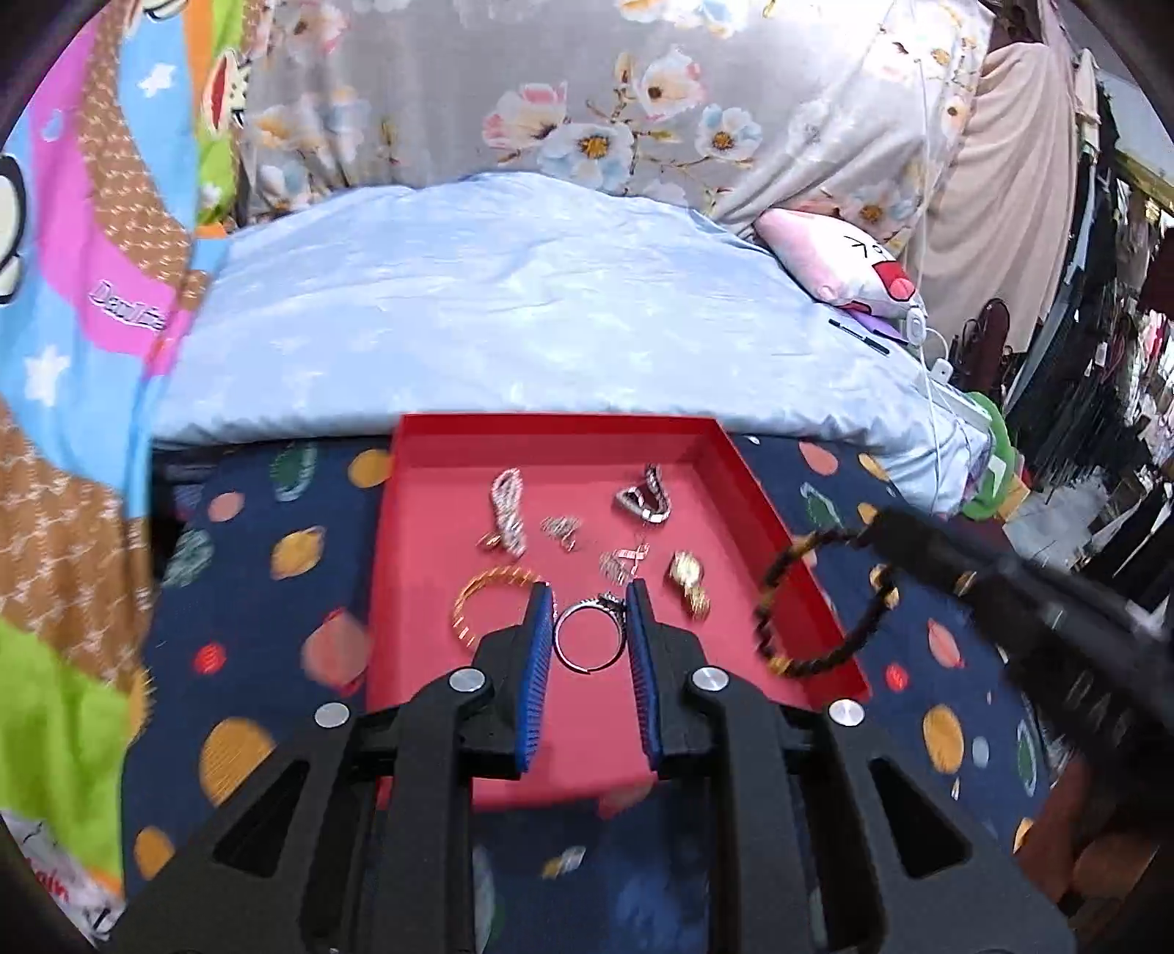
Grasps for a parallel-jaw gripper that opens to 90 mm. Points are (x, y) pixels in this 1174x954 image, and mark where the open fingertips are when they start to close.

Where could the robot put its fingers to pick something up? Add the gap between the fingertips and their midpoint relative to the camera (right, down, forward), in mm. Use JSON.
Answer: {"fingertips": [[663, 602], [710, 568]], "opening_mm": 47, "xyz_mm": [65, 70, 283]}

